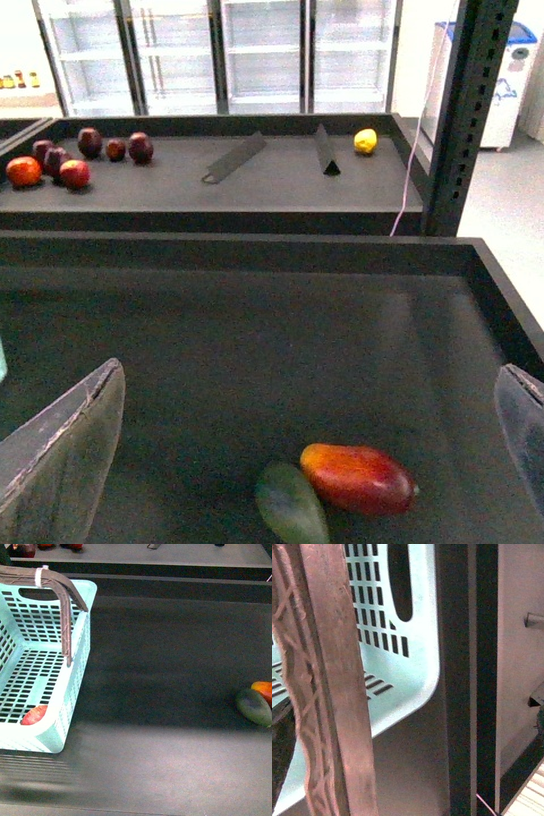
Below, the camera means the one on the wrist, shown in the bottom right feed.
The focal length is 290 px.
How much do the fingers need to go left or right to get in line with the handle at pixel column 316, row 648, in mm?
=> left 33mm
Estimate the distance from the camera to the handle at pixel column 316, row 648. In mm, please.
=> 91mm
how far is the handle at pixel column 316, row 648 off the gripper line vertically in the hand cam
In mm, please.
=> up 23mm
